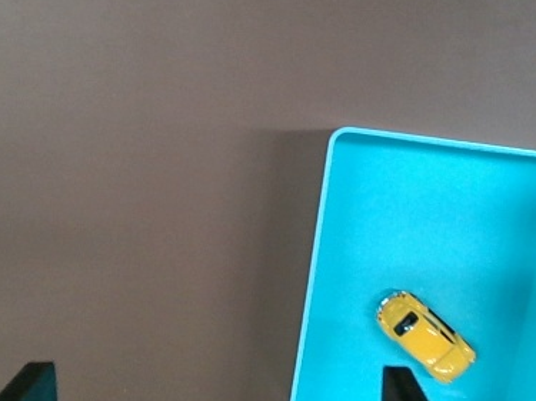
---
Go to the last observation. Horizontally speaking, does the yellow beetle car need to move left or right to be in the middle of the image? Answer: Left
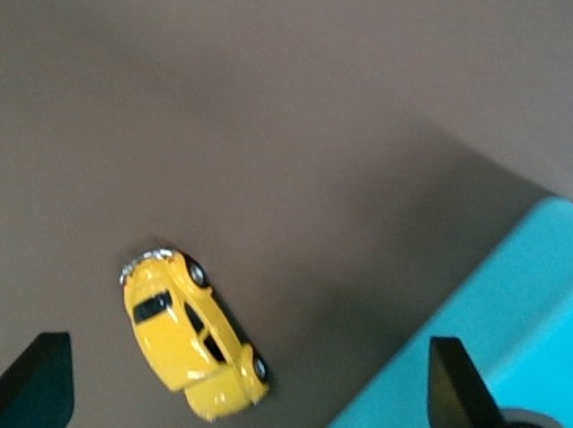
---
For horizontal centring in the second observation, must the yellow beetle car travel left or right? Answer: Right
